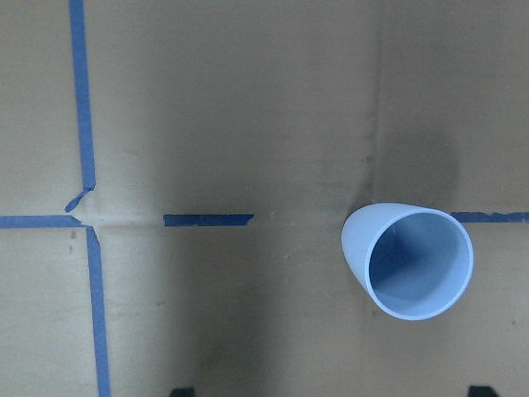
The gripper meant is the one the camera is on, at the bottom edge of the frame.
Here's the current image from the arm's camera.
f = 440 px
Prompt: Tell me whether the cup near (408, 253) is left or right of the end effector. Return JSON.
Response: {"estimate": "right"}

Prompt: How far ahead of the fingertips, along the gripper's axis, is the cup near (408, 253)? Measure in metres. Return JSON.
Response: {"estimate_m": 0.230}

